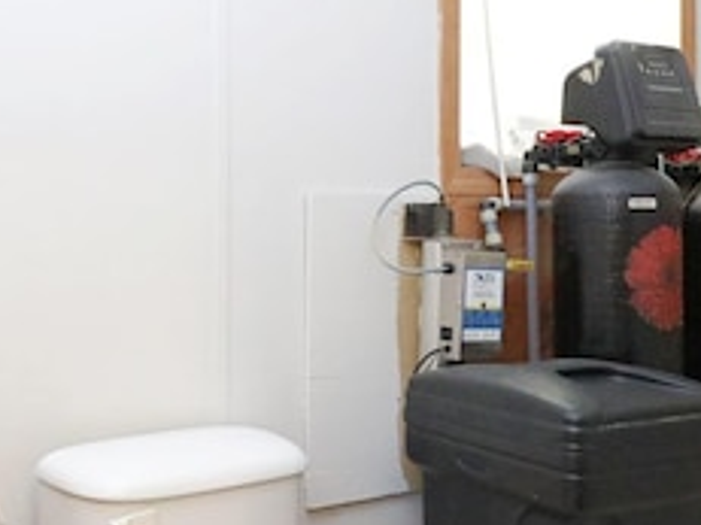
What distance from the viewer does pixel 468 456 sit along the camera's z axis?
61.2 inches

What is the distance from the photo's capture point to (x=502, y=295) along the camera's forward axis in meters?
2.01

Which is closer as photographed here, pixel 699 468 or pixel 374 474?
pixel 699 468

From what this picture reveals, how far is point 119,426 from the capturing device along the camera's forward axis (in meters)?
1.56

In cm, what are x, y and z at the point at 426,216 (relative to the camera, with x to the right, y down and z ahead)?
(15, -10, 195)

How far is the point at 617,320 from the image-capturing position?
73.4 inches

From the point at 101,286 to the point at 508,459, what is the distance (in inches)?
29.6

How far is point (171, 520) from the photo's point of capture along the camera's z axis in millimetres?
1348

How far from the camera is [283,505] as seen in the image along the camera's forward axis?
1506 millimetres

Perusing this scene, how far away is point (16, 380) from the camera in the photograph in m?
1.43

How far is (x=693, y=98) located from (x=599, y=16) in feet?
2.24

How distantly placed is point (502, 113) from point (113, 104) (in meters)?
1.11

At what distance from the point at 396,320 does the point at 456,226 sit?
0.28 metres

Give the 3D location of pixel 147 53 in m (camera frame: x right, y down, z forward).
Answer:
(-0.39, -0.40, 1.57)

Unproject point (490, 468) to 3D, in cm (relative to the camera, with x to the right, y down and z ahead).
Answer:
(21, 34, 152)

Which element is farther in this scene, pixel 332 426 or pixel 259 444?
pixel 332 426

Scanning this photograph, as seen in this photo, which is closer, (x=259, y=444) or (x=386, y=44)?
(x=259, y=444)

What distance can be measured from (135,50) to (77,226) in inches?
14.1

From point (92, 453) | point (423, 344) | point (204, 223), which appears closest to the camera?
point (92, 453)

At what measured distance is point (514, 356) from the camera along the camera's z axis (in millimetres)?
2197

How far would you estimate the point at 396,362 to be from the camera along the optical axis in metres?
1.97

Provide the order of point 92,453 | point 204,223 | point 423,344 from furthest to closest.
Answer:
point 423,344, point 204,223, point 92,453

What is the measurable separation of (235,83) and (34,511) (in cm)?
90
